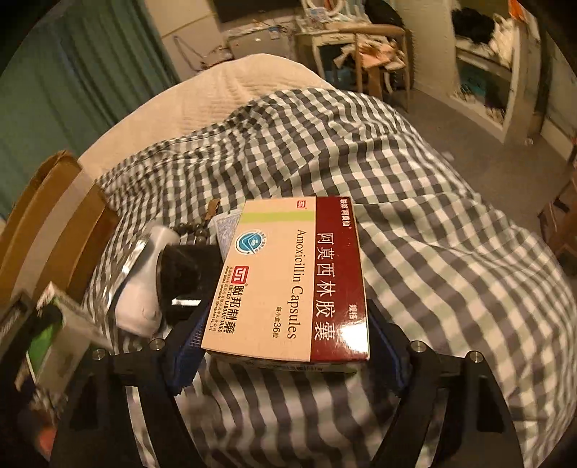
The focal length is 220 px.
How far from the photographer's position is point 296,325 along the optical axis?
85 mm

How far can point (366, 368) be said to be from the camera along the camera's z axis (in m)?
0.090

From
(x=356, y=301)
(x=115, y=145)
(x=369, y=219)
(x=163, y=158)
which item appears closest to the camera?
(x=356, y=301)

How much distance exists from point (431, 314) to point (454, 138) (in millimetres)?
1632

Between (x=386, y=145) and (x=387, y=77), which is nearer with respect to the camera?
(x=386, y=145)

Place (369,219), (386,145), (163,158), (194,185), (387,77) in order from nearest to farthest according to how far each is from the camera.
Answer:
(369,219), (386,145), (194,185), (163,158), (387,77)

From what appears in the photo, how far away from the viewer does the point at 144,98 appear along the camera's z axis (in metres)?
1.506

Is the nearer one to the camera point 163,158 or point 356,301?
point 356,301

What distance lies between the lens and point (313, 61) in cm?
139.0

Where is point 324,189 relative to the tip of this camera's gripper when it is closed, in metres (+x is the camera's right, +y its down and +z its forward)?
(0.029, -0.080, 0.054)

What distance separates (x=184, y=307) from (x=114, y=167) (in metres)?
0.369

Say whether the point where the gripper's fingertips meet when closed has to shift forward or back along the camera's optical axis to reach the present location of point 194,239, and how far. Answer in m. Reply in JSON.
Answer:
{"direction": "forward", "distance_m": 0.088}

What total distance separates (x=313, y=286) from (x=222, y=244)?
0.331 ft

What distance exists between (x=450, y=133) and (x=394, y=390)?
1.738 metres

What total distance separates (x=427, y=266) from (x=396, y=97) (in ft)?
6.953

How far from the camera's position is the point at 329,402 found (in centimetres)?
8.8

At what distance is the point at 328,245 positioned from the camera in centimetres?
11.3

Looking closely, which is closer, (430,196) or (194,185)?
(430,196)

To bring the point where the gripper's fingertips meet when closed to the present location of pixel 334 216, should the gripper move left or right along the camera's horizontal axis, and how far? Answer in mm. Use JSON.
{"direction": "right", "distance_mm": 26}

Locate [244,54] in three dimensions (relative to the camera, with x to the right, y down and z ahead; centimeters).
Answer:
(-33.8, -142.8, 122.6)

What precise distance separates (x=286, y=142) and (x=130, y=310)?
219 millimetres

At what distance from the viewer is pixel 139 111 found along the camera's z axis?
396mm

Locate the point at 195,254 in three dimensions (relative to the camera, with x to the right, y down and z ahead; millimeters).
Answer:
(-72, 10, 161)

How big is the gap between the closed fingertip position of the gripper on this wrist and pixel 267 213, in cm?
5.6

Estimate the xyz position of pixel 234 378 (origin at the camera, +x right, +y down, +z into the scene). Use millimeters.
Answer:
(-35, 88, 120)

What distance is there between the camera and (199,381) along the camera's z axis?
0.129m

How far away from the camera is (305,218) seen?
12.8 centimetres
